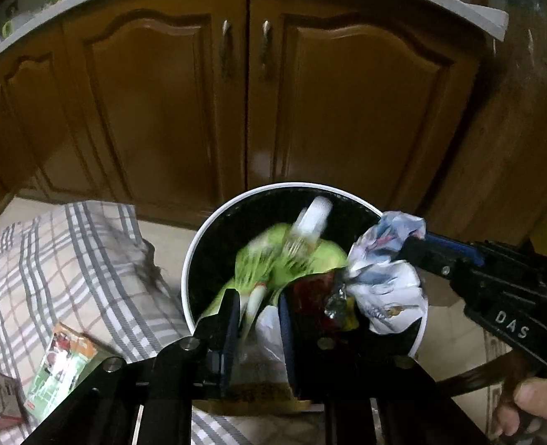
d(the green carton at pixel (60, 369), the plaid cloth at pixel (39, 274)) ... 0.123m
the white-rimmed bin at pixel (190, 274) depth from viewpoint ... 0.183m
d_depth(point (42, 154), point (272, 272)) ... 0.487m
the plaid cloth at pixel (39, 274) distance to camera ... 0.178m
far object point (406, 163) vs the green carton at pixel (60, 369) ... point (406, 163)
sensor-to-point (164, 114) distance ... 0.508m
